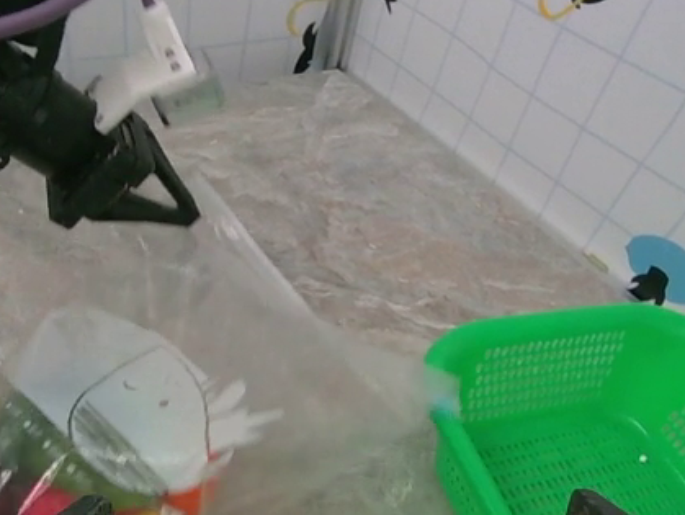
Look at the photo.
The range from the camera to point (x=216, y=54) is 893 millimeters.
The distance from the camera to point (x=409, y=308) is 591 millimeters.
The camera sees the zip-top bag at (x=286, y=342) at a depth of 359 millimeters.
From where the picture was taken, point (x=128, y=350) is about 327 millimeters away.
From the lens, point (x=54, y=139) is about 361 millimeters away.
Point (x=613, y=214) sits 714 millimeters from the camera.
